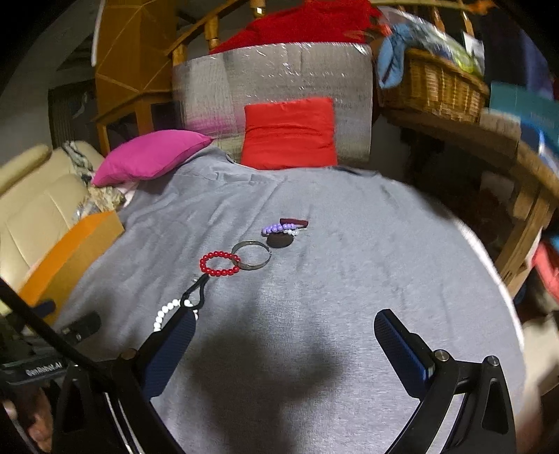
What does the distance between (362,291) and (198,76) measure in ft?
3.878

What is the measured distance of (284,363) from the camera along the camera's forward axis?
199 mm

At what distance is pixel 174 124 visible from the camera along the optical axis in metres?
0.933

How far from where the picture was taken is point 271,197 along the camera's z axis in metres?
0.520

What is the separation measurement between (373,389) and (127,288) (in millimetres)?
385

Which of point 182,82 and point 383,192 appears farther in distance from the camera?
point 182,82

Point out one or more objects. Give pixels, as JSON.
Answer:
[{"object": "metal bangle", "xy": [251, 258]}]

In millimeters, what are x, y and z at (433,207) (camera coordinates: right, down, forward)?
(402, -104, 468)

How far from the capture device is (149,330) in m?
0.229

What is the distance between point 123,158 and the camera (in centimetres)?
52.7

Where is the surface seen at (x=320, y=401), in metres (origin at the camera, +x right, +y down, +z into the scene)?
(0.036, 0.148, 0.164)

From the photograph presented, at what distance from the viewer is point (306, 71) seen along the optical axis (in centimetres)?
73.8

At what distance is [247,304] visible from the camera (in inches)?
10.32

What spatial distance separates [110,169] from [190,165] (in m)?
0.305

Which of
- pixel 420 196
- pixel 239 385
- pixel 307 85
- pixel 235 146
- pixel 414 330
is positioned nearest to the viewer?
pixel 239 385

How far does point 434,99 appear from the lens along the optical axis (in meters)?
0.380

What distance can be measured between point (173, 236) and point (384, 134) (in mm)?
989

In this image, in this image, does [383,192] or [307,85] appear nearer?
[383,192]
